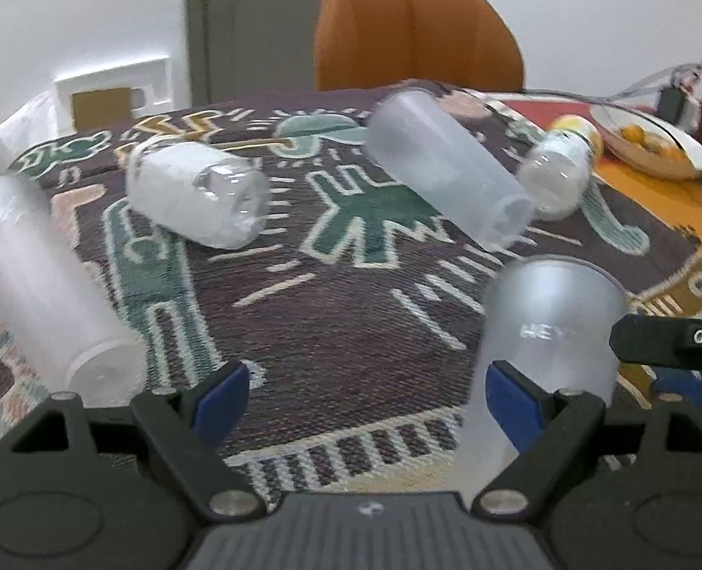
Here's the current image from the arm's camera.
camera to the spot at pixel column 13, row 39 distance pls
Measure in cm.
112.7 centimetres
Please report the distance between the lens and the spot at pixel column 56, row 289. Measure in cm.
21.2 centimetres
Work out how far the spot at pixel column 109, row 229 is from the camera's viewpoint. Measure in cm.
33.9 centimetres
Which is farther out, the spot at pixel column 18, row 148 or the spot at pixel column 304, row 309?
The spot at pixel column 18, row 148
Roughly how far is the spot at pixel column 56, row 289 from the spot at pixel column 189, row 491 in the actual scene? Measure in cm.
20.1 centimetres
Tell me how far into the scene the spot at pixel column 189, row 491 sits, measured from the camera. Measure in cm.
6.4 centimetres
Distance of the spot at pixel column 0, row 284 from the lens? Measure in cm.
21.2 centimetres
